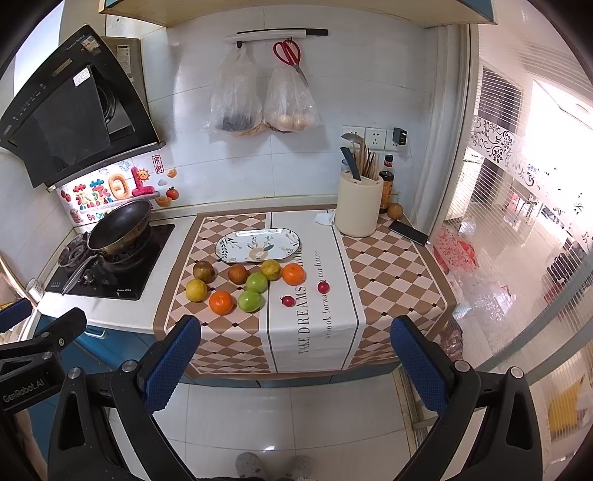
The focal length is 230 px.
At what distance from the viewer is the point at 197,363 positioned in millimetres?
634

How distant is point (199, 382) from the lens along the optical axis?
0.998 meters

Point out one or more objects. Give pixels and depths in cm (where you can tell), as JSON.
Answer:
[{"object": "plate", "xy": [258, 246], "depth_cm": 75.5}, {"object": "bottle", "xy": [386, 185]}]

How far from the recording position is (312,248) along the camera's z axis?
2.448 ft

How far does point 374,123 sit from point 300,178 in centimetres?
36.6

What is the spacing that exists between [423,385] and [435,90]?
90.2cm

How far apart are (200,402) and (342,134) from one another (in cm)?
146.6

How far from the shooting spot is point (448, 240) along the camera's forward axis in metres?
0.749

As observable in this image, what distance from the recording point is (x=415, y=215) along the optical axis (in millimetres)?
867

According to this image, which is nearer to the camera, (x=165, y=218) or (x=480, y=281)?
(x=480, y=281)

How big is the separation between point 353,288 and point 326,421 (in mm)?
829

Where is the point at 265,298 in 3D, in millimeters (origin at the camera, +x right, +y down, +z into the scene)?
(-80, 127, 603)

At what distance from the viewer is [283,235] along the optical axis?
778mm

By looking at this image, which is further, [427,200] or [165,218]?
[165,218]

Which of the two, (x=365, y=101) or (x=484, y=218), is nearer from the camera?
(x=484, y=218)

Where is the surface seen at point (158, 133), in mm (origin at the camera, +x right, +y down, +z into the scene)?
(-518, -449, 672)

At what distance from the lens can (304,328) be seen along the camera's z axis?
1.764 feet

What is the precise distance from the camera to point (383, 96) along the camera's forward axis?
641 millimetres
